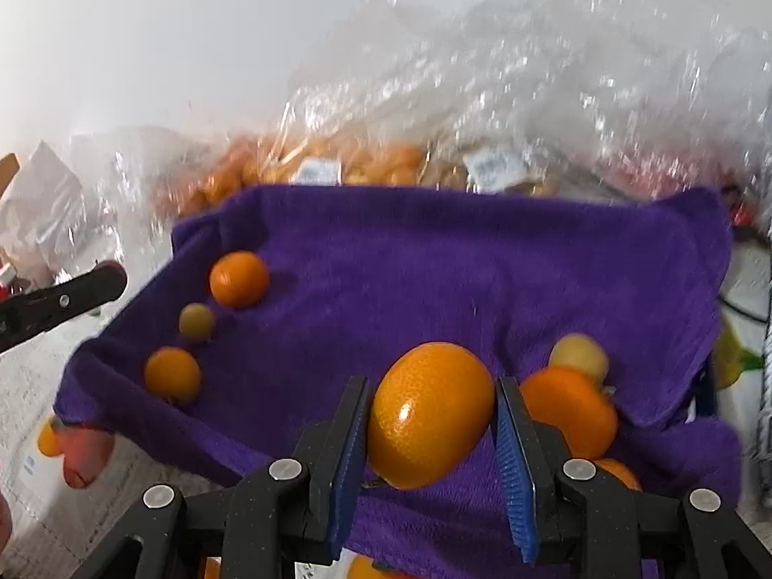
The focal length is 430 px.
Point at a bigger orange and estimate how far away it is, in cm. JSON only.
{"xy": [563, 398], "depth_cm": 14.3}
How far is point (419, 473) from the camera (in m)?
0.097
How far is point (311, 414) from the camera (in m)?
0.196
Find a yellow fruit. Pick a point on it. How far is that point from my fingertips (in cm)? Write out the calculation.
Where the fingertips would meet: pixel (435, 397), depth ≈ 12.9 cm
Yellow fruit: pixel (432, 404), depth ≈ 10.0 cm
Forward = object depth - fingertip depth = 10.0 - 12.9 = -2.9 cm
Right of the fingertips ≈ -0.1 cm
Down from the fingertips ≈ -0.7 cm
Straight-line distance = sqrt(forward^2 + right^2 + down^2) = sqrt((-2.9)^2 + (-0.1)^2 + (-0.7)^2) = 3.0 cm
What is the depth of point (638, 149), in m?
0.273
